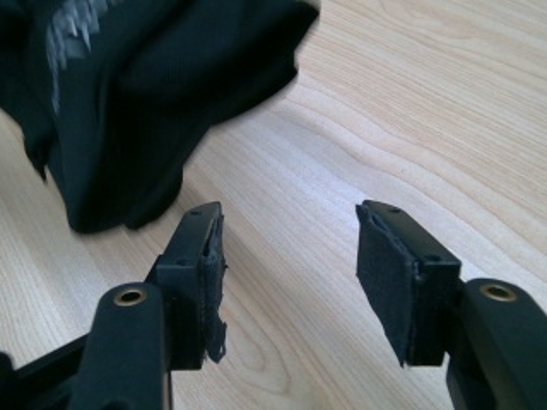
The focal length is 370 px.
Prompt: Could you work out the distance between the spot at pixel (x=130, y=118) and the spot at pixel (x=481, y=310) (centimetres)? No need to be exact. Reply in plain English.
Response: Approximately 9 cm.

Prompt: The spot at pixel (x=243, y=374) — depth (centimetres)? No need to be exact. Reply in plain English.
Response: Somewhere near 16 cm.

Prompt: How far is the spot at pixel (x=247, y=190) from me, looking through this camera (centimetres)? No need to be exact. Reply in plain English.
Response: 21 cm.

